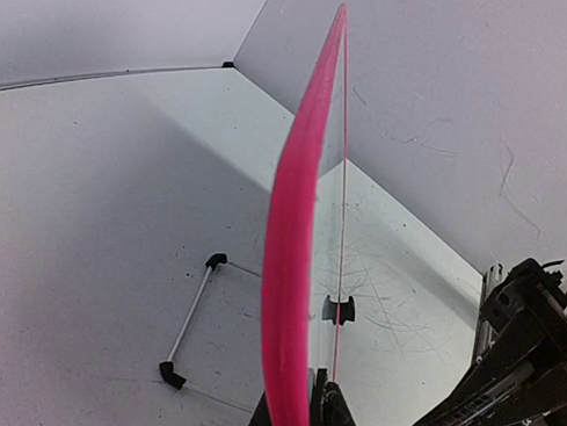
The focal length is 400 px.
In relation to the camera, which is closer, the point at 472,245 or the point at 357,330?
the point at 357,330

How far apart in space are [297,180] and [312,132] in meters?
0.012

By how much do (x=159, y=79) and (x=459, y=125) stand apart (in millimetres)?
563

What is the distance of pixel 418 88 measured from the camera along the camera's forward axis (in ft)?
2.334

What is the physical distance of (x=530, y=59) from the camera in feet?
1.915

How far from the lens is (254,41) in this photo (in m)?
0.860

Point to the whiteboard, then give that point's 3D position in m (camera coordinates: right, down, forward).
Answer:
(204,313), at (-0.074, 0.095, 0.359)

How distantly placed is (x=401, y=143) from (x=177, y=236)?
51.8 cm

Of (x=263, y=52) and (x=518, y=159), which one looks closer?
(x=518, y=159)

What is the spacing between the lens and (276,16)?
81.3 centimetres

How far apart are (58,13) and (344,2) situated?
550 millimetres

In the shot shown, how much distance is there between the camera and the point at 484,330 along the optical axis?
0.570 meters

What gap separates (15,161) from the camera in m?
0.359

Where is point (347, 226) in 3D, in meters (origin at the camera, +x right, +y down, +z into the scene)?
(0.097, 0.021, 0.599)

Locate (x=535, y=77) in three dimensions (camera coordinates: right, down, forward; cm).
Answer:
(45.8, -24.5, 59.0)

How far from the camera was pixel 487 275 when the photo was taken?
72.2cm

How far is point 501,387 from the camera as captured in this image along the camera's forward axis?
6.23 inches
